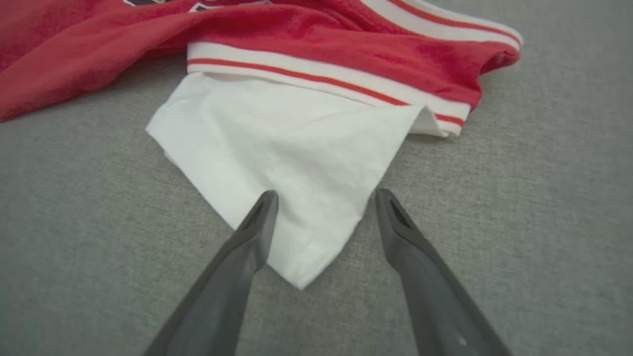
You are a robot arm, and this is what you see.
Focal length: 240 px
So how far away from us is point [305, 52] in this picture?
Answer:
It's roughly 5.4in from the lens.
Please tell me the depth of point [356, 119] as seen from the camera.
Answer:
Estimated at 4.2in.
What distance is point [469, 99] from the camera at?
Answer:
Close to 4.5in.
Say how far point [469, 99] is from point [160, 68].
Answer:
About 7.4in, straight-line.
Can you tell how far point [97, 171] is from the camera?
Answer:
About 5.2in.
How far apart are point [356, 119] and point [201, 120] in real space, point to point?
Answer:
About 3.2in apart.
